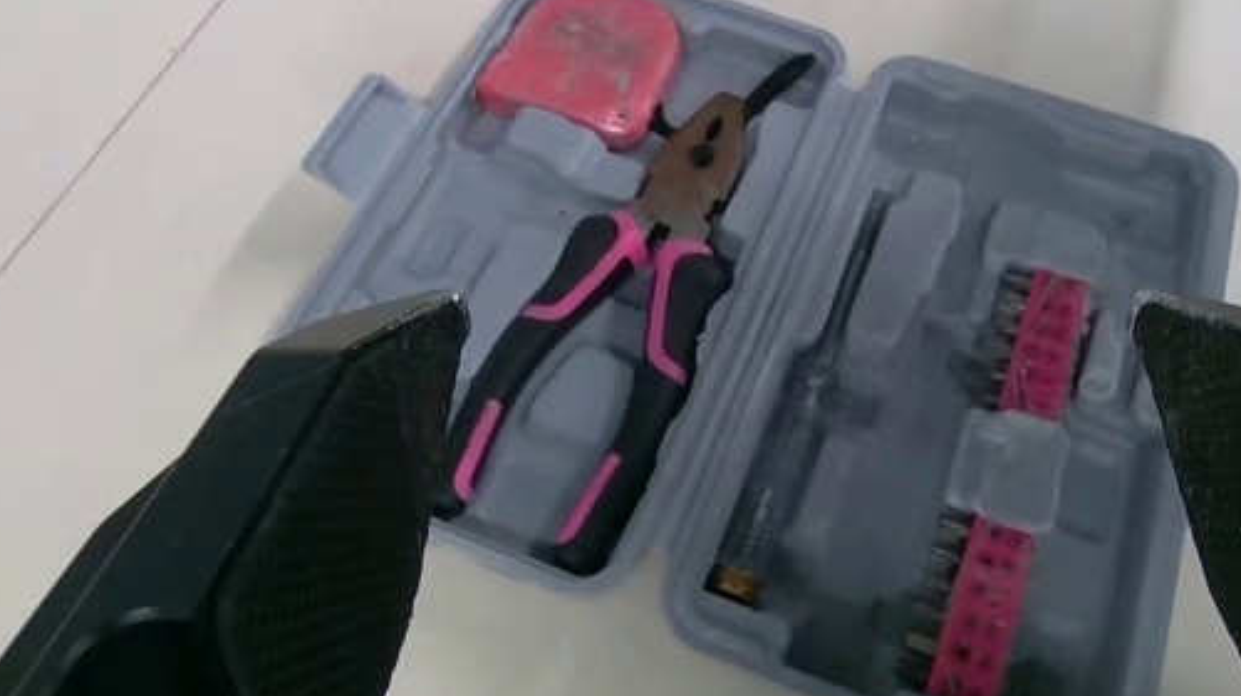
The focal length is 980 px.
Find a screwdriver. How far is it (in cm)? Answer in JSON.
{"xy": [766, 508], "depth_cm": 26.4}
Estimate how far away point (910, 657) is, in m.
0.25
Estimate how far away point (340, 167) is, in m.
0.30
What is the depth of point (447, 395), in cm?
9.5
